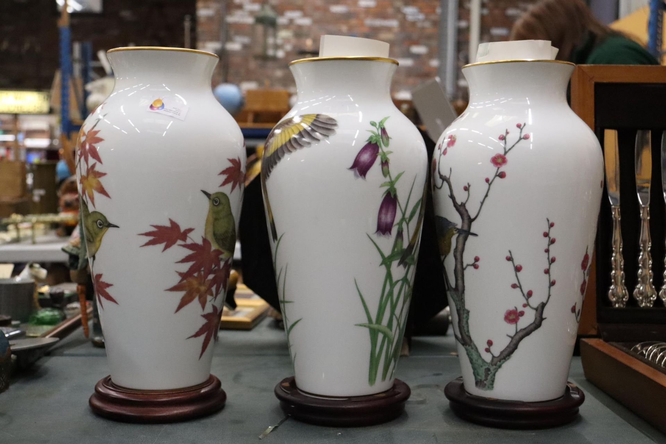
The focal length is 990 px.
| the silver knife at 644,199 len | 18.7 centimetres |
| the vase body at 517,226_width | 14.1 centimetres |
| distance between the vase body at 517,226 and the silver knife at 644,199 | 23.8 centimetres |
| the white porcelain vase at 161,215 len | 30.8 centimetres |
